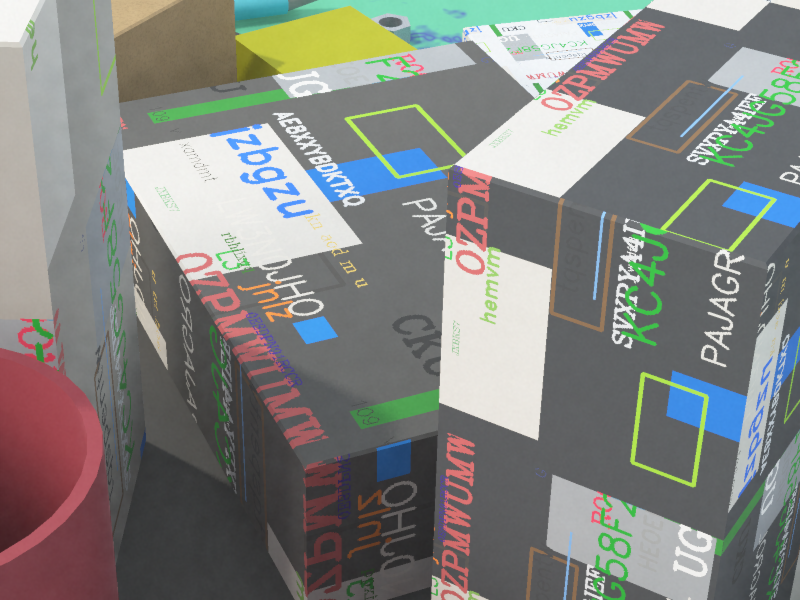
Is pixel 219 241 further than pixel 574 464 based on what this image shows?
Yes

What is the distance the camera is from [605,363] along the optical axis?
314 mm

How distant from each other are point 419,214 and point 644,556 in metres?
0.21

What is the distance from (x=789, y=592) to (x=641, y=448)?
0.310 feet

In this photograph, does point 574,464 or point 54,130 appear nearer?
point 574,464

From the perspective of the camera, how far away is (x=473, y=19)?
77.2cm

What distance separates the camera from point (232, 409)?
0.48m

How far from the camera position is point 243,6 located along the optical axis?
755 millimetres

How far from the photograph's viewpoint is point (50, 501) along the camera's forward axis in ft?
1.23

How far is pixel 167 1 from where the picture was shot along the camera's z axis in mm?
614

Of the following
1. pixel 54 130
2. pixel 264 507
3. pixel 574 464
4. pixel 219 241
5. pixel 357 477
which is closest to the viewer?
pixel 574 464

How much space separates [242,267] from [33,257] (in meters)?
0.13

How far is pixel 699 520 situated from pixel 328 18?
413mm

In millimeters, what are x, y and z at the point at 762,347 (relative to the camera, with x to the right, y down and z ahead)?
(63, 8, 299)

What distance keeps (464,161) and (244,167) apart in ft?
0.80

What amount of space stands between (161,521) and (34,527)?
0.347 feet

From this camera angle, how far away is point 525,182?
1.006 feet

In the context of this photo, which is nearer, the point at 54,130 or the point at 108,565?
the point at 108,565

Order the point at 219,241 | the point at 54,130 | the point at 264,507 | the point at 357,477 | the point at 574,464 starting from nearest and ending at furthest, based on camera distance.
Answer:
the point at 574,464 → the point at 54,130 → the point at 357,477 → the point at 264,507 → the point at 219,241

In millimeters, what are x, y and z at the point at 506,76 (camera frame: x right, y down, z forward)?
(37, -78, 603)

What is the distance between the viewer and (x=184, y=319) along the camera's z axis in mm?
509

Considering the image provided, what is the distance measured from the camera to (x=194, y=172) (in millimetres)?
543

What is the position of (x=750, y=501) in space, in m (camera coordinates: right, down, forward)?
(0.067, 0.038, 0.329)
